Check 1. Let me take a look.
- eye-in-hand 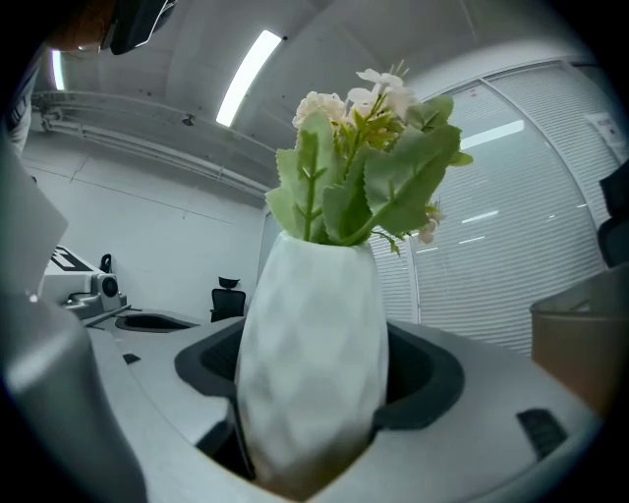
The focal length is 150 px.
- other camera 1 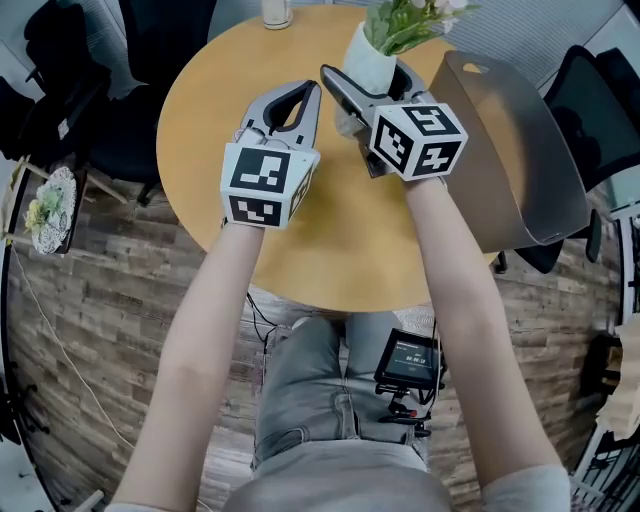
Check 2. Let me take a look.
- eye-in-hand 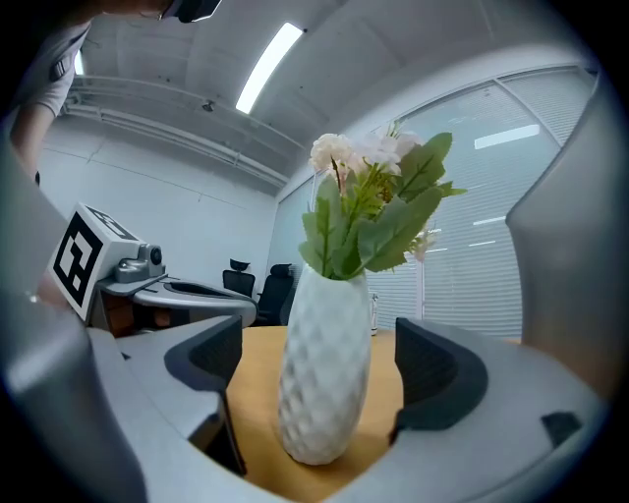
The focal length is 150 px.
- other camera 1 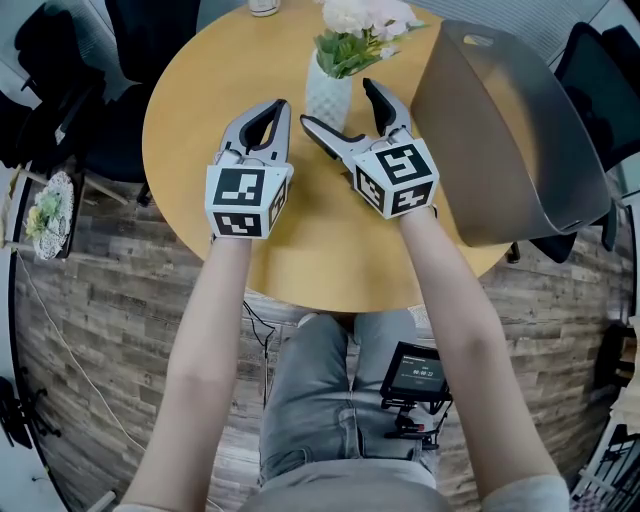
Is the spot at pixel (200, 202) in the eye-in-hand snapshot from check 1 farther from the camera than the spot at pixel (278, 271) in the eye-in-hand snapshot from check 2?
yes

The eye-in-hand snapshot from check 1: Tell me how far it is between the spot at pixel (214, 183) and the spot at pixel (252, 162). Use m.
0.83 m

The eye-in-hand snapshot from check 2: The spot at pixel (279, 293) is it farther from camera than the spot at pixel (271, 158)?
no

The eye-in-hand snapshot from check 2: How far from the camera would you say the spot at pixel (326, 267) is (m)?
0.10 m

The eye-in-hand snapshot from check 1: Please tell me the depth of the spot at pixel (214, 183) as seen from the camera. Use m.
2.28 m

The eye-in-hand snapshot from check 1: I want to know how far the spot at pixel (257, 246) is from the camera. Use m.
2.54 m

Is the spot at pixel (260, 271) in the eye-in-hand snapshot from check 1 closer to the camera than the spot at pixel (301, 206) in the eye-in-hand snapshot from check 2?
no

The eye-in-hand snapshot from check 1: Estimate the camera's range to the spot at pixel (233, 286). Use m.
2.12 m

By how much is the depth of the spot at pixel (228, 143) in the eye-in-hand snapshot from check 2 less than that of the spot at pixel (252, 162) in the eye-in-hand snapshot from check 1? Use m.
0.46 m

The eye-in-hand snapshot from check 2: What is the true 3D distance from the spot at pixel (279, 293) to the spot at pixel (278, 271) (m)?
0.27 m

